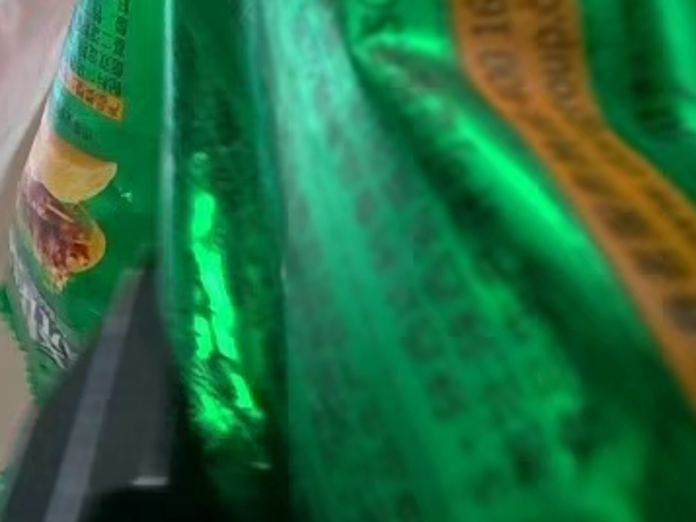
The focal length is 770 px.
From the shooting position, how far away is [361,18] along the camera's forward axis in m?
0.06

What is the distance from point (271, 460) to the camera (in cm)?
6.6

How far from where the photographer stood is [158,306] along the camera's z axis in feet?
0.23

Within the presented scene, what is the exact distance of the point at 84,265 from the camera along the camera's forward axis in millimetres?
109

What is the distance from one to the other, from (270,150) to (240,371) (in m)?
0.02

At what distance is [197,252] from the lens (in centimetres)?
6.8

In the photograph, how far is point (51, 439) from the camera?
0.219ft

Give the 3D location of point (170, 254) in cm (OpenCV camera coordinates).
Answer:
(-1.6, -0.1, 7.0)

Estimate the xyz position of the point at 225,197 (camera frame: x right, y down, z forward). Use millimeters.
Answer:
(-11, -6, 68)

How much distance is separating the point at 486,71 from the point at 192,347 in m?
0.03

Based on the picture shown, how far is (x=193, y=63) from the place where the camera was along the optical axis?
0.07 m

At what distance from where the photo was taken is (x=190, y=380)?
6.8 cm

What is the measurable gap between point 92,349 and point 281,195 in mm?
24

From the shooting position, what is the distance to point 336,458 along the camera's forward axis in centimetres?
6.3

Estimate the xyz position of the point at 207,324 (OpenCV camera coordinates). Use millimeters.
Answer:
(-12, 5, 67)

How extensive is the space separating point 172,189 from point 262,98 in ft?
0.04

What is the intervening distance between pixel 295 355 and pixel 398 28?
0.094 feet
